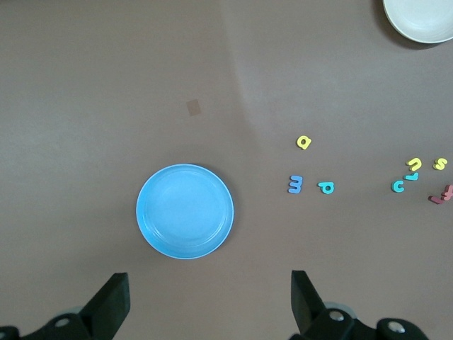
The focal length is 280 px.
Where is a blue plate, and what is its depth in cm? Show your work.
Pixel: (184, 211)
Edge pixels: (136, 211), (233, 211)
Size in pixels = 233 − 136 = 97 px
Real size ≈ 19.8 cm
Depth = focal length × real size / size in pixels = 280 × 19.8 / 97 = 57.2 cm
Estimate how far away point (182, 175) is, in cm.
56.5
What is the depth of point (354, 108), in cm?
56.0
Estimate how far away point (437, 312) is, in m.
0.61
